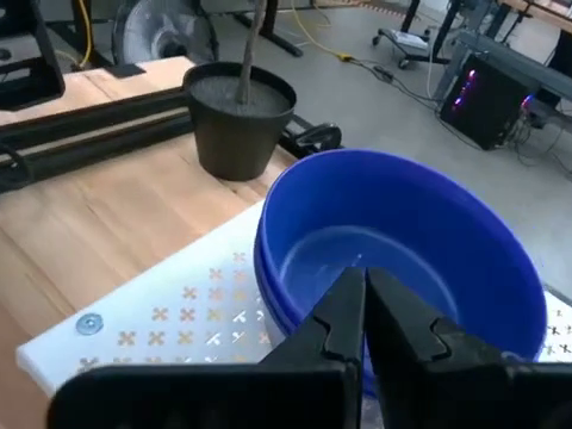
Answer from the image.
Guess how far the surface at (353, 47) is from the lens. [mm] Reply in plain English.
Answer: The depth of the surface at (353, 47) is 3485 millimetres.
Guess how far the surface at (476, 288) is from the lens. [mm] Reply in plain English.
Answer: The depth of the surface at (476, 288) is 180 millimetres.
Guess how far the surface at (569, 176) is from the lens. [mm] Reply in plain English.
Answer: The depth of the surface at (569, 176) is 2581 millimetres.
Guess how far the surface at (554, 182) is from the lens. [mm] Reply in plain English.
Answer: The depth of the surface at (554, 182) is 2461 millimetres.
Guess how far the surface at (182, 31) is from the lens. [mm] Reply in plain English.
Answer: The depth of the surface at (182, 31) is 1860 millimetres.
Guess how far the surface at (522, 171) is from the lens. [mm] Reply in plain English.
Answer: The depth of the surface at (522, 171) is 2491 millimetres.
